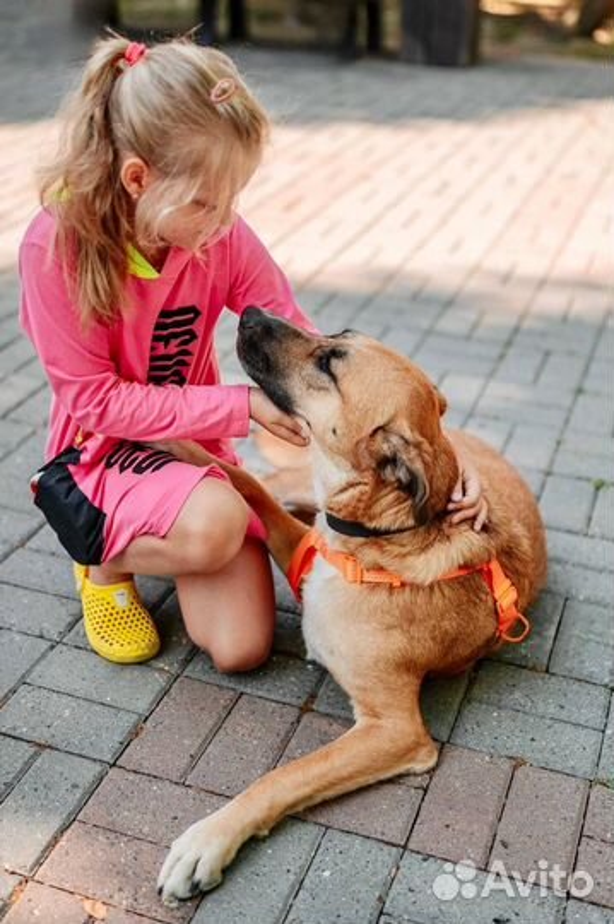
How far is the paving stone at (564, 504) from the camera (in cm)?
418.8
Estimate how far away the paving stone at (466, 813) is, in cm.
278.3
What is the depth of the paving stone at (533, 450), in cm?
455.5
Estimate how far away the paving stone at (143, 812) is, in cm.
271.9
